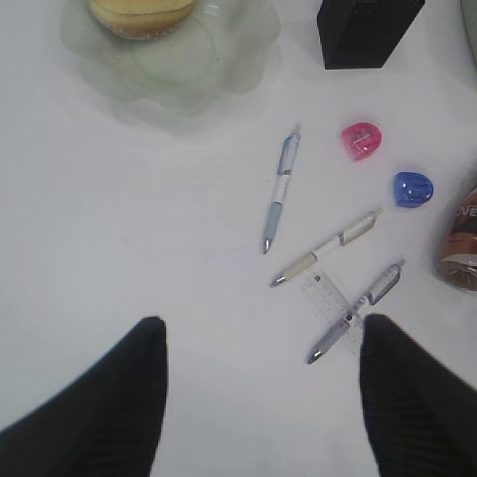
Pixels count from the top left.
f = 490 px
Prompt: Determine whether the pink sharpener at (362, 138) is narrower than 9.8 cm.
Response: Yep

